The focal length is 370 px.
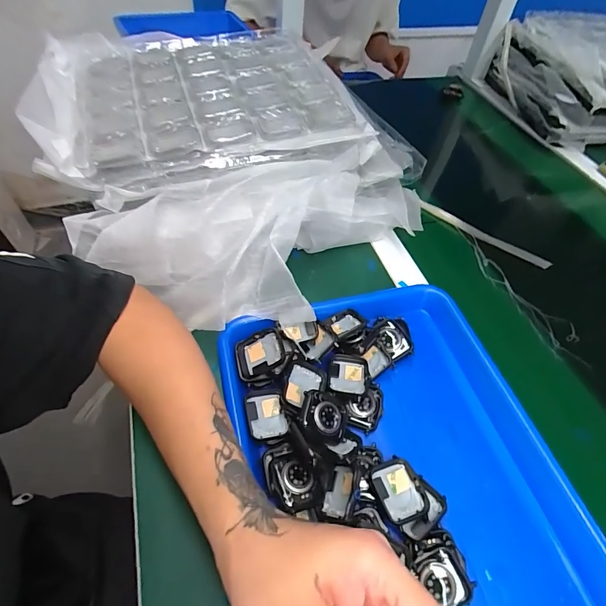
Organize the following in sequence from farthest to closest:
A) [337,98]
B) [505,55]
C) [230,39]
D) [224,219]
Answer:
[505,55]
[230,39]
[337,98]
[224,219]

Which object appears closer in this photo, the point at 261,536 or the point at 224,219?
the point at 261,536

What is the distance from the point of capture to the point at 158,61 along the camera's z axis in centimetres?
48.4

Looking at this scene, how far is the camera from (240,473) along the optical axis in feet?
0.734

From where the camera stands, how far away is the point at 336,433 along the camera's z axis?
305 millimetres

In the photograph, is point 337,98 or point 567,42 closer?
point 337,98

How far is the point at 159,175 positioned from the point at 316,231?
7.13 inches

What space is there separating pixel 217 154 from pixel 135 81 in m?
0.184

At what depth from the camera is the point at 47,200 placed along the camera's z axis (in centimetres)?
132.2

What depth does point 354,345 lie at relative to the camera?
1.155ft

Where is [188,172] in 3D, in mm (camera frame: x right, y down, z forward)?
(-116, -132, 371)

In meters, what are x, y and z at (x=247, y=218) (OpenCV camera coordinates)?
(-0.055, -0.085, 0.370)

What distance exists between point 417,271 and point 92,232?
0.403 m

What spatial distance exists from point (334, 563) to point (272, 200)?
29.7 cm

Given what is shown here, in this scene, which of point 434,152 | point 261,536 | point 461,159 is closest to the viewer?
point 261,536

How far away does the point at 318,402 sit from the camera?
0.308m

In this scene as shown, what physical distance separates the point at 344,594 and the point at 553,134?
778mm

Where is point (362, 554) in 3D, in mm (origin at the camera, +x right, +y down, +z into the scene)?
(27, 117, 171)

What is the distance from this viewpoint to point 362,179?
428 mm

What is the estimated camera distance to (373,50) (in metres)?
1.172

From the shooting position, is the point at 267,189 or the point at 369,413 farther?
the point at 267,189

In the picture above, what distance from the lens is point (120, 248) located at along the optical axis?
345 millimetres

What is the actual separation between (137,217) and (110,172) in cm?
4.7
